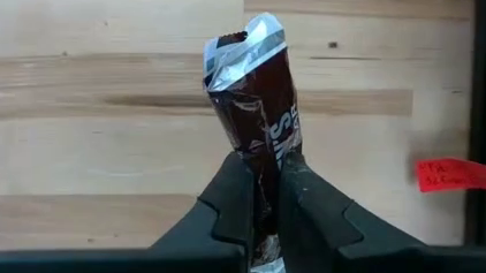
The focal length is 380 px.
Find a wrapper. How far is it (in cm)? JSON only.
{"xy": [248, 82], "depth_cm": 8.7}
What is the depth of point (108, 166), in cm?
15.8
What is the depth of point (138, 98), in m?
0.155
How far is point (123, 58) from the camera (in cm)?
15.3
